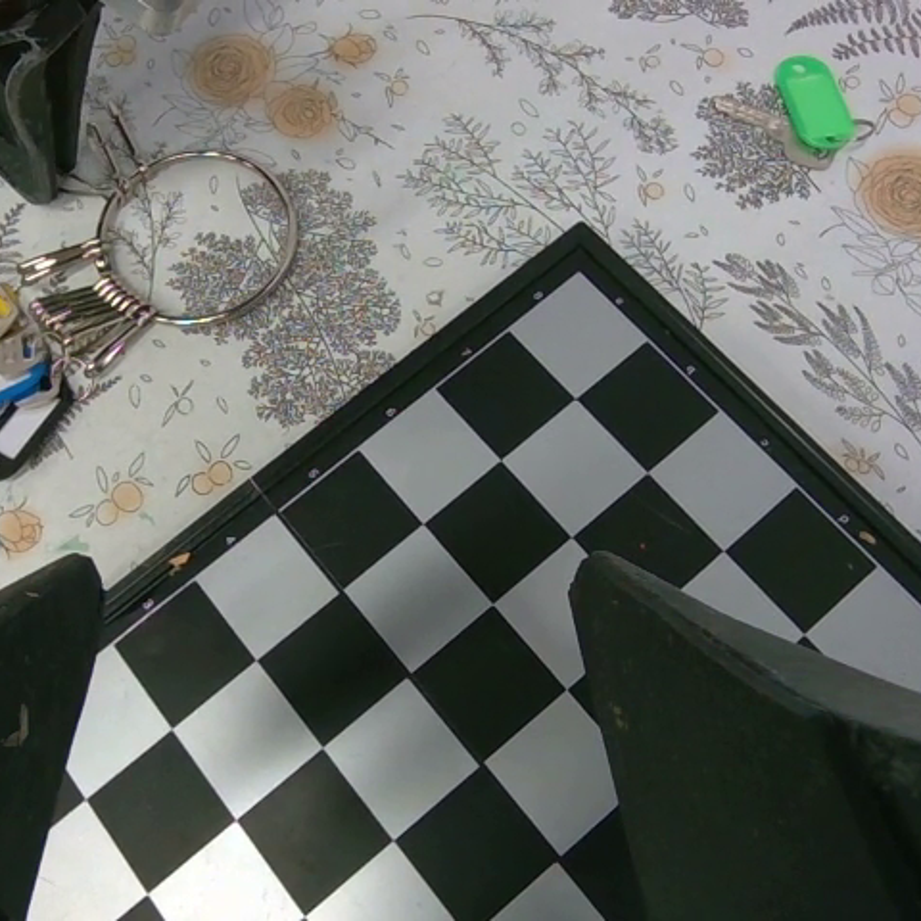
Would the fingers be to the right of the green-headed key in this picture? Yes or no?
no
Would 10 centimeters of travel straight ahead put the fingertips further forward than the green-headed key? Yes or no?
no
